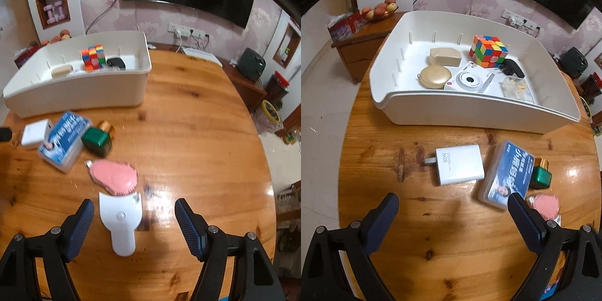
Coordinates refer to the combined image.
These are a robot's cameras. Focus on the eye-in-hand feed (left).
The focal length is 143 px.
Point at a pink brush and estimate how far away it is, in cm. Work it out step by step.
Location: (113, 178)
Endpoints: (89, 173), (138, 182)
Size in pixels = sqrt((138 - 89)^2 + (182 - 173)^2) = 50 px
Physical size: about 6.7 cm
Depth = focal length * physical size / size in pixels = 143 * 6.7 / 50 = 19.2 cm
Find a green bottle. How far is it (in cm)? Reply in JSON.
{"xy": [97, 140], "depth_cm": 17.9}
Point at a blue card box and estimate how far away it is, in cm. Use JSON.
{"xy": [65, 141], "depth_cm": 18.3}
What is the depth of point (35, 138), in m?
0.193
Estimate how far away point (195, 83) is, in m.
0.286
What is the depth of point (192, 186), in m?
0.195
